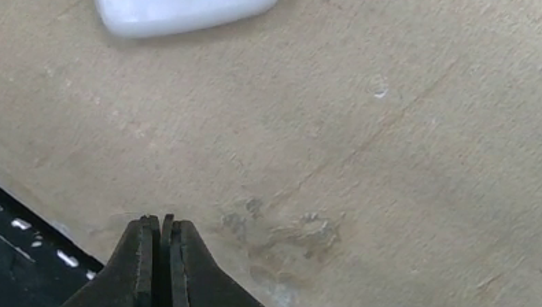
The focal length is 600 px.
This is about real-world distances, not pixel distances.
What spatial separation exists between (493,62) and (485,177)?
0.031 m

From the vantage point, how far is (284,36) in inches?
6.85

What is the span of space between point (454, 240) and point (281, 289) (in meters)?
0.052

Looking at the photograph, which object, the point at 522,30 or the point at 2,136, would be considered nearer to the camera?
the point at 522,30

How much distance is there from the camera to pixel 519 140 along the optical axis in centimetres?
17.1

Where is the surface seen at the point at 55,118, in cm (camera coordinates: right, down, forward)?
(-7.1, -1.1, 18.9)

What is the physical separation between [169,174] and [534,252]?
0.344 ft

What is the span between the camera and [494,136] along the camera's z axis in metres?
0.172

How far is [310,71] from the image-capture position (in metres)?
0.175

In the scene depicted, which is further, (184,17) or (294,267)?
(294,267)

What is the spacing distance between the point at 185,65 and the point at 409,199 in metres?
0.076

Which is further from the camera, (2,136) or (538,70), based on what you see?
(2,136)

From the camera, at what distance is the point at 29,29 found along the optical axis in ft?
0.605

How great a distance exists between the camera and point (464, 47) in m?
0.168

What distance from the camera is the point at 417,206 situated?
178mm

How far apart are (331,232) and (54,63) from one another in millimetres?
102

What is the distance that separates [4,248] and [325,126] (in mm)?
117

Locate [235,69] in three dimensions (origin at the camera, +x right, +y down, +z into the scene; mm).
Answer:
(-11, -25, 178)

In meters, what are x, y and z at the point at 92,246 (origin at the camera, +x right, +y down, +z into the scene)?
(-0.060, 0.031, 0.195)

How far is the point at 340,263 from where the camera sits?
184 millimetres

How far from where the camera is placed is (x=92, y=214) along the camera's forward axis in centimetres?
19.3
